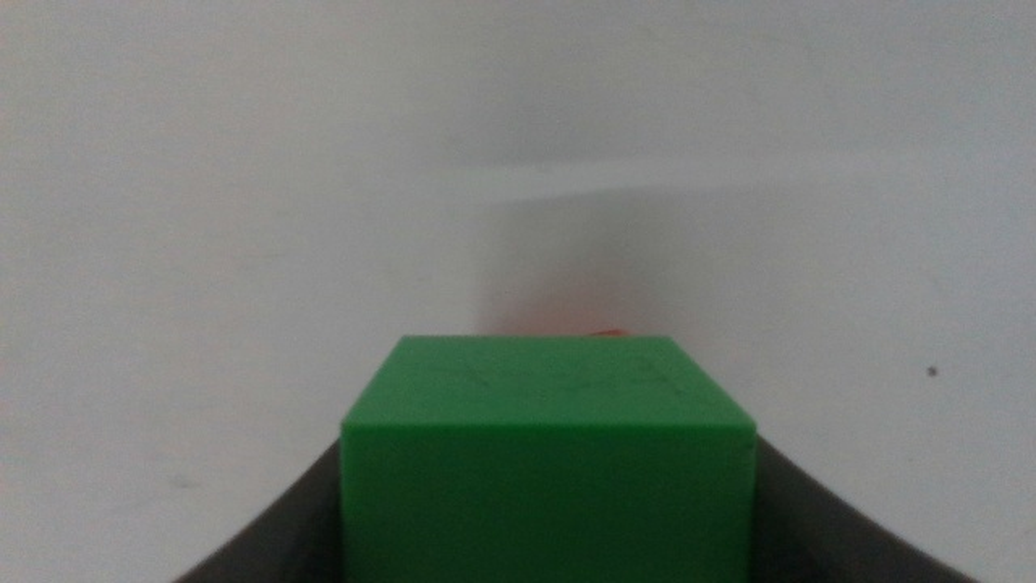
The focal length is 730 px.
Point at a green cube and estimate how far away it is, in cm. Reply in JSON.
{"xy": [547, 454], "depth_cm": 10.2}
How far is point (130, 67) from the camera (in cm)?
22.2
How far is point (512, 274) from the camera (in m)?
0.238
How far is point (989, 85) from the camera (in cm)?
25.3
